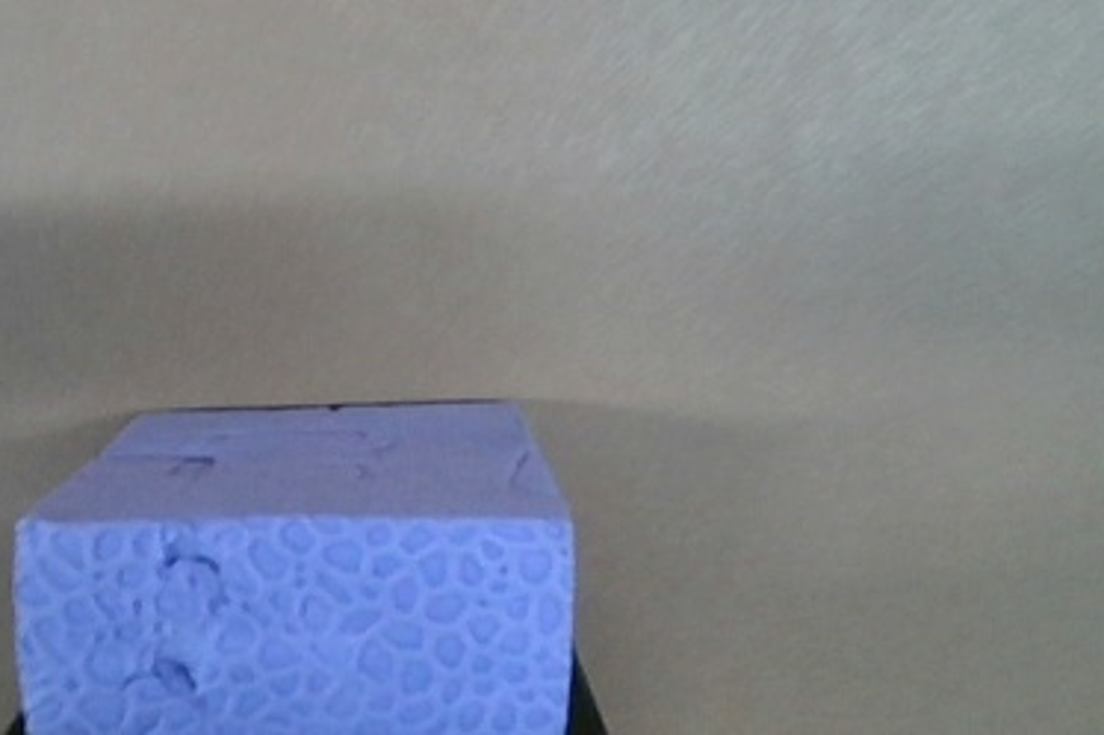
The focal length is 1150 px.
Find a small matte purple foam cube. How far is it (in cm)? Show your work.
Pixel: (293, 618)
Edge pixels: (22, 686), (568, 686)
Apparent span = 568 - 22 = 546 px
Real span ≈ 5.8 cm
Depth = focal length * real span / apparent span = 1150 * 5.8 / 546 = 12.2 cm
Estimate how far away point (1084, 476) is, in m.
0.185
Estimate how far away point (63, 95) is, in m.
0.182
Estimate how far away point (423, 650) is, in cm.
11.8
